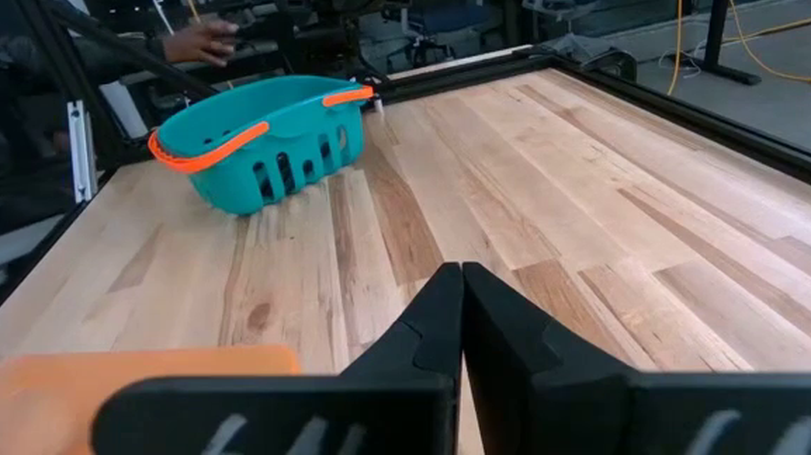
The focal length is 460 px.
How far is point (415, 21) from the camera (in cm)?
323.1
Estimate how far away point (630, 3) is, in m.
4.07
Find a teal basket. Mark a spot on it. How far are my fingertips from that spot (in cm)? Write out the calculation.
Where the fingertips would meet: at (464, 280), depth: about 10.9 cm
Teal basket: at (308, 104), depth: about 47.7 cm
Ahead = object depth - fingertip depth = 47.7 - 10.9 = 36.8 cm
Right of the fingertips: about -12.7 cm
Down from the fingertips: about -12.2 cm
Distance = sqrt(ahead^2 + right^2 + down^2) = sqrt(36.8^2 + (-12.7)^2 + (-12.2)^2) = 40.8 cm
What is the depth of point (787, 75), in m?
2.74
